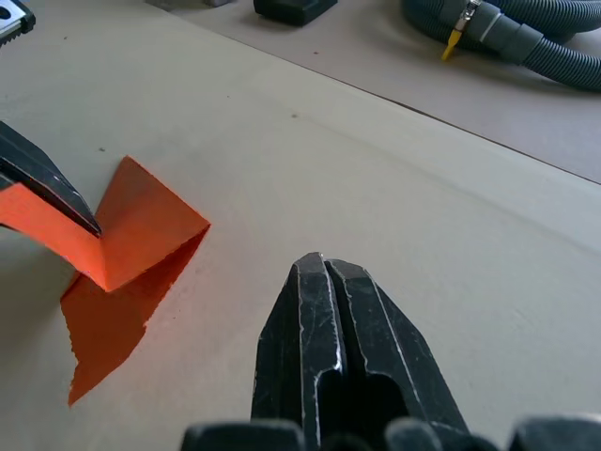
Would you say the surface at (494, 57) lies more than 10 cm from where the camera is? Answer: Yes.
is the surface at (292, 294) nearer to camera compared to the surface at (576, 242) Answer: Yes.
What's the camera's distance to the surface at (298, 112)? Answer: Looks like 24.1 cm.
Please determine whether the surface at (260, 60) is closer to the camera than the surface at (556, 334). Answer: No.
